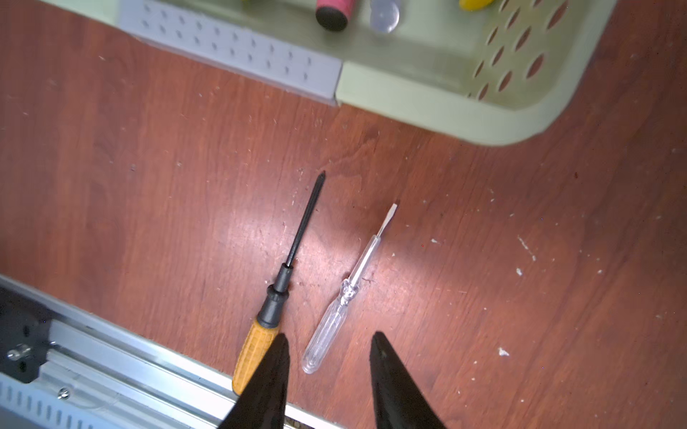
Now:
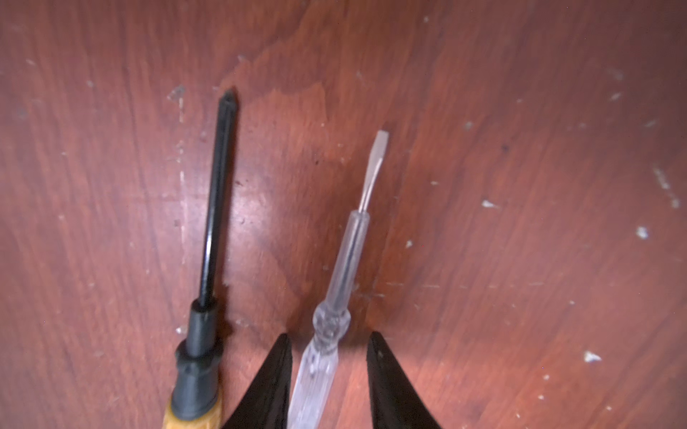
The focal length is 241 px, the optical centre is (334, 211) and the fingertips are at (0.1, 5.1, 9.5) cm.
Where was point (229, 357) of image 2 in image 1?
[288, 304]
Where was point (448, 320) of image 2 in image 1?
[412, 305]
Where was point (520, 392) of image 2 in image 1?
[459, 371]
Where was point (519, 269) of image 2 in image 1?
[452, 280]
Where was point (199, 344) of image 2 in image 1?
[282, 285]
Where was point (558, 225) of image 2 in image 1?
[471, 258]
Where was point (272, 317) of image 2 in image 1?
[316, 283]
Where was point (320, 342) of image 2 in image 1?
[340, 301]
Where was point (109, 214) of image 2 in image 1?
[255, 214]
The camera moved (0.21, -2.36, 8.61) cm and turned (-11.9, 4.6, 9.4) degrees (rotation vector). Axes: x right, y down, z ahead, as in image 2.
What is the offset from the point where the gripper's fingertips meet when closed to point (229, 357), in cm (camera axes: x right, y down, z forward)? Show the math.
Same point in image 1: (288, 304)
Lens distortion: small
Corrected for the turn = (288, 304) rotated by (11.9, -4.6, -9.4) degrees = (282, 259)
Disparity in y = 259 - 357 = -98 px
Pixels from centre = 259 - 211 = 48 px
Depth = (focal length * move down - pixels from centre * move ahead) / disparity = (241 * (-2.36) - 48 * 8.61) / (-98) = (-568.76 - 413.28) / (-98) = -982.04 / (-98) = 10.0 cm
Right of the camera ≈ -4.3 cm
Down from the camera ≈ 5.7 cm
Offset = (right, down, depth) - fingertips = (-4.3, 5.7, 10.0) - (0.1, 5.1, 9.5) = (-4.4, 0.6, 0.5) cm
Between the fingers? maybe
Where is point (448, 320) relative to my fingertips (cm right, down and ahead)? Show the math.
Same point in image 1: (412, 305)
Lens distortion: small
Corrected for the turn = (412, 305) rotated by (11.9, -4.6, -9.4) degrees = (397, 238)
Disparity in y = 238 - 320 = -82 px
Pixels from centre = 238 - 211 = 27 px
Depth = (focal length * move down - pixels from centre * move ahead) / disparity = (241 * (-2.36) - 27 * 8.61) / (-82) = (-568.76 - 232.47) / (-82) = -801.23 / (-82) = 9.8 cm
Right of the camera ≈ 4.6 cm
Down from the camera ≈ 4.1 cm
Offset = (right, down, depth) - fingertips = (4.6, 4.1, 9.8) - (0.1, 5.1, 9.5) = (4.5, -1.0, 0.3) cm
Between the fingers? maybe
